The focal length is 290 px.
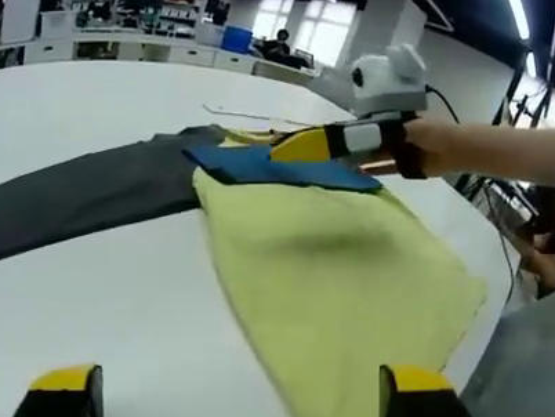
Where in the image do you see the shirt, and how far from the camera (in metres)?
[336, 268], 0.265 metres

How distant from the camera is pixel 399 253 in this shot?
12.98 inches

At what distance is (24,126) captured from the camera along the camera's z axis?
30.2cm

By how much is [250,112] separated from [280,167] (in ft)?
0.918

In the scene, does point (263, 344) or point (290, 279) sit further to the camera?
point (290, 279)

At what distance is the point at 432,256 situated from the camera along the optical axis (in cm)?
36.0

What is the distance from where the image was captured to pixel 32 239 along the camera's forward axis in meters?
0.164

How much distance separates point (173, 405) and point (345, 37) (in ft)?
19.510

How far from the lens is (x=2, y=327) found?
108 millimetres

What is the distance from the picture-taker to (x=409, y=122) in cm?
26.8

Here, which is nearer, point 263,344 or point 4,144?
point 263,344

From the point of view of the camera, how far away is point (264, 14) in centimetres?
595.3

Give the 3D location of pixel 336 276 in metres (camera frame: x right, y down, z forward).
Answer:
(0.054, 0.060, 0.255)

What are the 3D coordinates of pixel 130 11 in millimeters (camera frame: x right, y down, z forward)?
(-2693, -4112, 4310)

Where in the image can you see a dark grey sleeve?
(46, 206)

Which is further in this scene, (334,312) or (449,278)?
(449,278)

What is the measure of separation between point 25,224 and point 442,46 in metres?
5.545

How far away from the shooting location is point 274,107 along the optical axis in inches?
28.76

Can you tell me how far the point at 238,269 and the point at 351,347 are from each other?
0.346 feet
